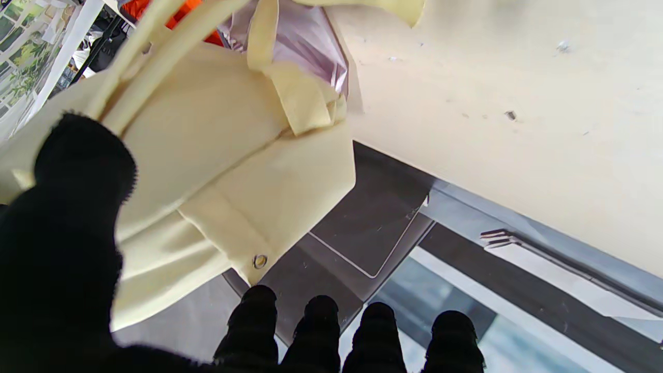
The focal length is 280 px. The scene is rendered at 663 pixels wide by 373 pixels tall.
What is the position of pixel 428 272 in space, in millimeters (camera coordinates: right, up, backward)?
(211, -155, -546)

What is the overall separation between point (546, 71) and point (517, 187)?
0.830ft

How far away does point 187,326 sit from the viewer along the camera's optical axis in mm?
678

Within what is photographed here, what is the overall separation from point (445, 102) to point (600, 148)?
15.5 cm

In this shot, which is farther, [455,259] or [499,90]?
[455,259]

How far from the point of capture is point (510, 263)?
1.659 feet

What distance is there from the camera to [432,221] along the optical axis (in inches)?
22.42

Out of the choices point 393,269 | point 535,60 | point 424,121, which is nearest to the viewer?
point 535,60

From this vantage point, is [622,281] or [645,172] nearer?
[645,172]

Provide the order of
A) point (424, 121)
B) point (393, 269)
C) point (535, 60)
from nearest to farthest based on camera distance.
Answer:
1. point (535, 60)
2. point (424, 121)
3. point (393, 269)

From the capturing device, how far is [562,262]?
0.482 m

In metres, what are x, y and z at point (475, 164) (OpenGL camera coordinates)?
(0.244, 0.044, -0.442)

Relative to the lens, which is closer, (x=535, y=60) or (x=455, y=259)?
(x=535, y=60)

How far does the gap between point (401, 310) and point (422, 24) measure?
47.8 cm

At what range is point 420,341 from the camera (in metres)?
0.513

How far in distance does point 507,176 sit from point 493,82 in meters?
0.205

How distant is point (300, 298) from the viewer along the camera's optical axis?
0.610 m

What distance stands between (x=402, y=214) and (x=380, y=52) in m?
0.353

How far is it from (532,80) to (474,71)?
49 millimetres

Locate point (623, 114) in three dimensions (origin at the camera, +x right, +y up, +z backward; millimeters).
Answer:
(243, 62, -221)

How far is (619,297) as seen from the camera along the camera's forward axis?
43.8cm

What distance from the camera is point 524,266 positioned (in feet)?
1.640

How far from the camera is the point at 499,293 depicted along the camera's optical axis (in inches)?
19.56
